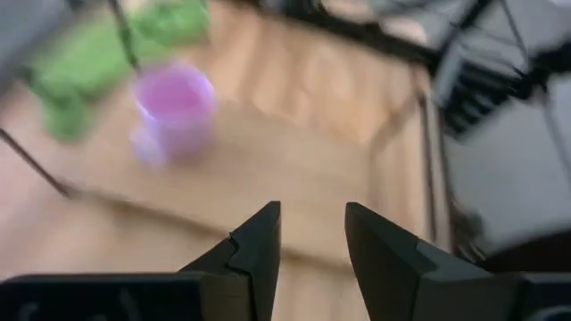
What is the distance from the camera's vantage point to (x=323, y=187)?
16.55 inches

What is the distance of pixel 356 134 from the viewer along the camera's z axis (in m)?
0.542

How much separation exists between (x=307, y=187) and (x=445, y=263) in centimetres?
35.4

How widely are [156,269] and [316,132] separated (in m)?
0.298

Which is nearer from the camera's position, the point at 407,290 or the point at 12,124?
the point at 407,290

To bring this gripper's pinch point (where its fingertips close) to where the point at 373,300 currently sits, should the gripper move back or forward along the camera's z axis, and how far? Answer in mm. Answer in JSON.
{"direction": "back", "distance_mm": 29}

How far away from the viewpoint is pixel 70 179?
0.349 meters

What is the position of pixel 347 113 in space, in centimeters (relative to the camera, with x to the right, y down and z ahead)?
(11.6, -9.7, 56.5)

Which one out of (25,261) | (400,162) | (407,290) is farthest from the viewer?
(400,162)

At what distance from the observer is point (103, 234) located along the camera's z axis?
0.366 metres

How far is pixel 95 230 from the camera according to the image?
0.366 metres

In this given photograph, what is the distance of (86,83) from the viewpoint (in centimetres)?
44.1

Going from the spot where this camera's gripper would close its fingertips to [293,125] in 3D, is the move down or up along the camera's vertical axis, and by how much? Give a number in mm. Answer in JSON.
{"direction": "up", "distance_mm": 80}

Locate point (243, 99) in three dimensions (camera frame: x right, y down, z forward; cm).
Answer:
(-8.1, -11.6, 52.2)

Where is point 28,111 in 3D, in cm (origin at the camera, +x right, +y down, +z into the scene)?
(-38.4, -7.6, 42.1)

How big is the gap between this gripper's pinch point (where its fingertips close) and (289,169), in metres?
0.313

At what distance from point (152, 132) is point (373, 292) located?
0.321 m

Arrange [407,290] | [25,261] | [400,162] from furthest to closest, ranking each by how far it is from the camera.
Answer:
[400,162]
[25,261]
[407,290]

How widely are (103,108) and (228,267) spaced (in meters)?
0.493

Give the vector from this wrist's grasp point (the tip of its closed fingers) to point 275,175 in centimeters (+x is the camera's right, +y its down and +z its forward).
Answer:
(-2.8, -0.2, 30.3)

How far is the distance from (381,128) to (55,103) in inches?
21.18

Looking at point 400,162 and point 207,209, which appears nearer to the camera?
point 207,209

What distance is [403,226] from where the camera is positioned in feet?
1.537

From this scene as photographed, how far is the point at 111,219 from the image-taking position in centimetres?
37.6

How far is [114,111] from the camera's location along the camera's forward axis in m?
0.406

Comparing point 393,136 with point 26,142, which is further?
point 393,136
